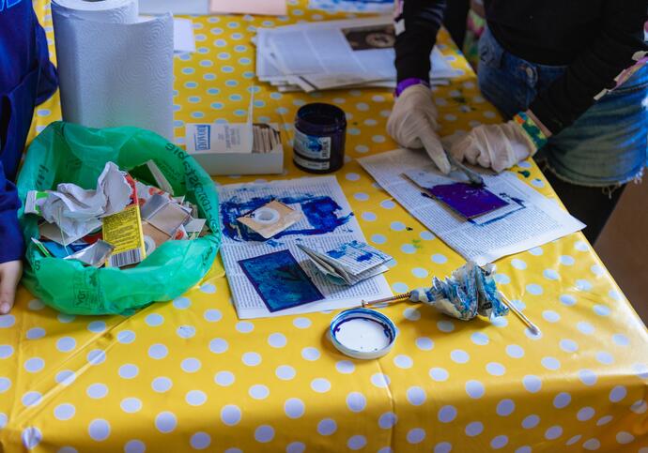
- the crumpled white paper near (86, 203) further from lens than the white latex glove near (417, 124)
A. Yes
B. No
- B. No
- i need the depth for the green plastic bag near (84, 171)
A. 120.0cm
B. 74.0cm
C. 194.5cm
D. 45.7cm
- A. 120.0cm
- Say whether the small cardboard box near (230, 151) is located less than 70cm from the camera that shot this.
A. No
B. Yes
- A. No
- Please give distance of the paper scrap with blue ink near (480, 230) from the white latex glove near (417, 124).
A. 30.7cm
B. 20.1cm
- B. 20.1cm
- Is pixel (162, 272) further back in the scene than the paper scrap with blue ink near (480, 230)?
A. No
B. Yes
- A. No
